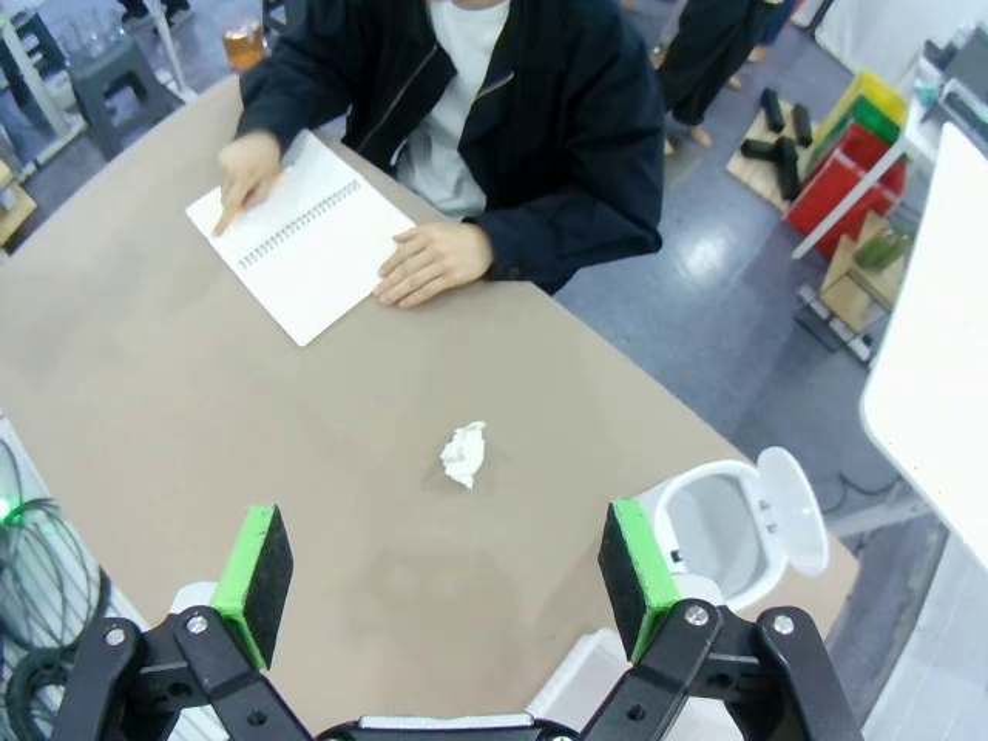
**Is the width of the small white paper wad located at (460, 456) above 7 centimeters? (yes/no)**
No

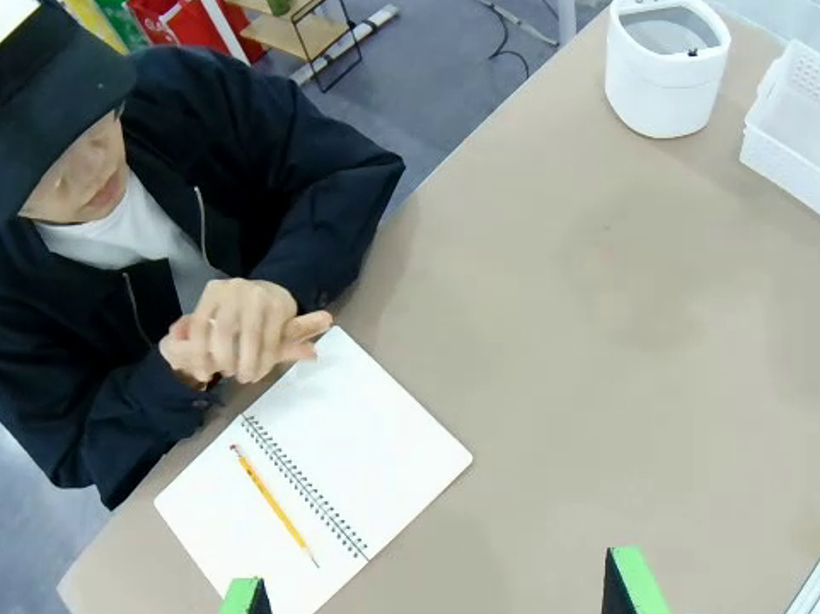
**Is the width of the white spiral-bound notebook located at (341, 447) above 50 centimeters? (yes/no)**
No

